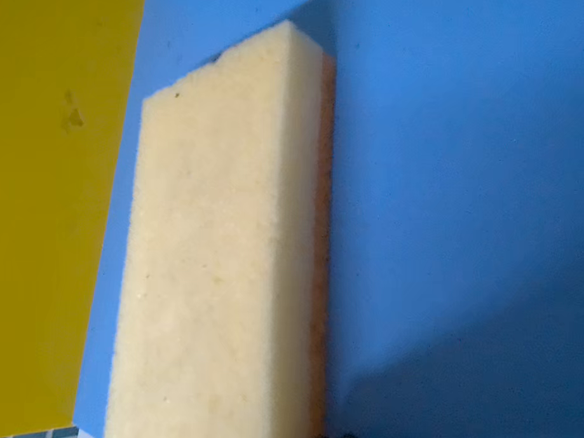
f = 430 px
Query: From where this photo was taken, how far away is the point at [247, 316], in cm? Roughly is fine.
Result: 10
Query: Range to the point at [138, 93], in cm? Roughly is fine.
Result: 21
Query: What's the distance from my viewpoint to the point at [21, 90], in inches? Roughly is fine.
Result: 7
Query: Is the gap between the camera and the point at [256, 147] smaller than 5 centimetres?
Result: no
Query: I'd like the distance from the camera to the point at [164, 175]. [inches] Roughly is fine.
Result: 5
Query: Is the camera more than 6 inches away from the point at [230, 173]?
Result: no
